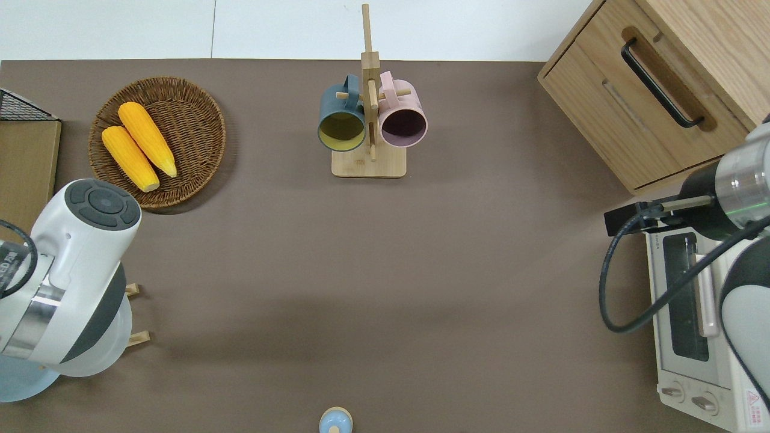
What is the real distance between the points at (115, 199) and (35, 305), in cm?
11.9
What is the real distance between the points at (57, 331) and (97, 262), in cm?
6.7
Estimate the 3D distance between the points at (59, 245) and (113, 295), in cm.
6.8
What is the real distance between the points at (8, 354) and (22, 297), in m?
0.06
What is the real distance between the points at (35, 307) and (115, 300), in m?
0.07
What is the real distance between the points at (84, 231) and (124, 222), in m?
0.04
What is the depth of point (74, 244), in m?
0.39
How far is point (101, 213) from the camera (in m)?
0.41
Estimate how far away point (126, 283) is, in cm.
44.8
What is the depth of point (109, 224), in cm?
40.7
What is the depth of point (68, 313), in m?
0.38
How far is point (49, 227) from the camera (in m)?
0.40
